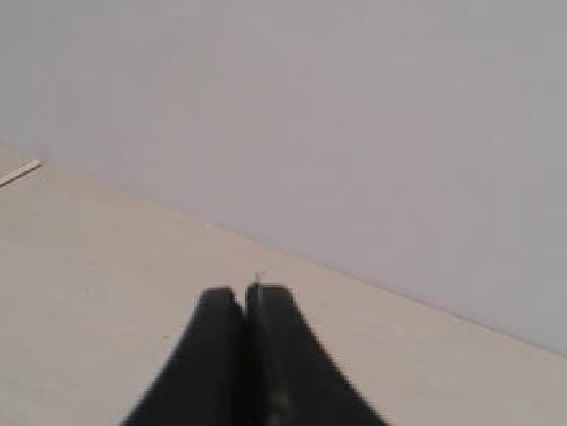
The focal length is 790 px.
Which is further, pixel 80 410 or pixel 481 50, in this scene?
pixel 481 50

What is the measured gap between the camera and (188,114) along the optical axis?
0.702 meters

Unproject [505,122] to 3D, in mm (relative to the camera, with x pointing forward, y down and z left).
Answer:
(628, -72, -174)

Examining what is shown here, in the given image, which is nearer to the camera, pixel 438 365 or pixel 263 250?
pixel 438 365

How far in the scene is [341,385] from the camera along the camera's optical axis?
0.088 meters

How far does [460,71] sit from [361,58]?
7.8 centimetres

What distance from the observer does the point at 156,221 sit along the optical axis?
2.385 ft

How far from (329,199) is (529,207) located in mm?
164

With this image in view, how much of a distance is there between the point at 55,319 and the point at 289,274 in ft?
0.744

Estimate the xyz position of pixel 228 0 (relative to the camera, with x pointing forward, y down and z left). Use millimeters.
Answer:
(643, -177, 46)

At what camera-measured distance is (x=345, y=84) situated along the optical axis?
25.53 inches

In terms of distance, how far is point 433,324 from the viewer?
0.697 meters

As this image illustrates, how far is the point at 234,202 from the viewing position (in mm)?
728

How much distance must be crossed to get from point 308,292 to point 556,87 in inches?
10.17

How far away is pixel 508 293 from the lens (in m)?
0.694

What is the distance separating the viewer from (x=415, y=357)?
63.9cm

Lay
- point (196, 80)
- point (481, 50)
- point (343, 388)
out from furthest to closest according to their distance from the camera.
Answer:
point (196, 80)
point (481, 50)
point (343, 388)

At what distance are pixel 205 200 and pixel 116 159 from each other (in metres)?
0.096

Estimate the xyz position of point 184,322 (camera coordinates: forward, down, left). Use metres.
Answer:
(0.590, 0.081, 0.073)

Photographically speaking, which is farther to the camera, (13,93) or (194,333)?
(13,93)

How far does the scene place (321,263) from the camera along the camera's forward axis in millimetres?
733

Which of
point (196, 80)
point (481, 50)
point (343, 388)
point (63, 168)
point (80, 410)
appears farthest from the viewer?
point (63, 168)

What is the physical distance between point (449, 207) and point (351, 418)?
1.986 ft
